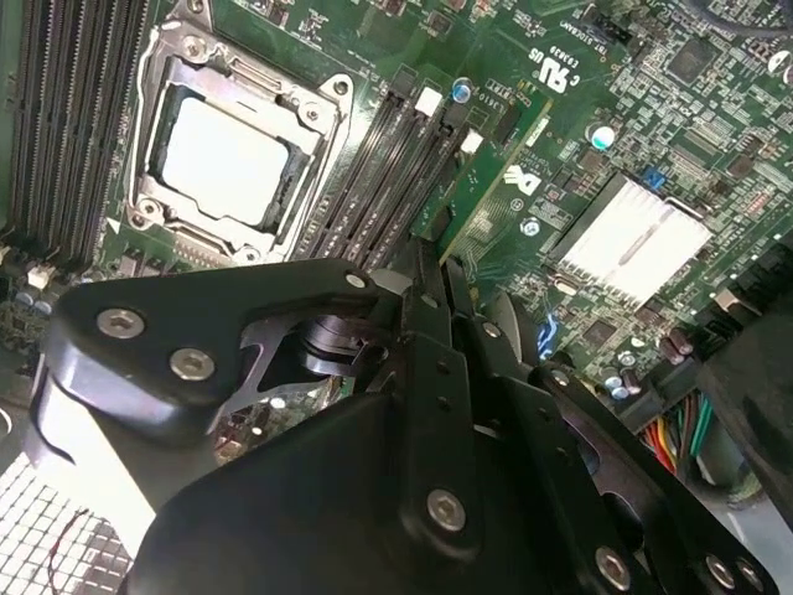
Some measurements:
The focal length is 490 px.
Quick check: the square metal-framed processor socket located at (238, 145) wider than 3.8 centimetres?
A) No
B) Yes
B) Yes

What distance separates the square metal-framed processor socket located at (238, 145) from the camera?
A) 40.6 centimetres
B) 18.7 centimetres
B) 18.7 centimetres

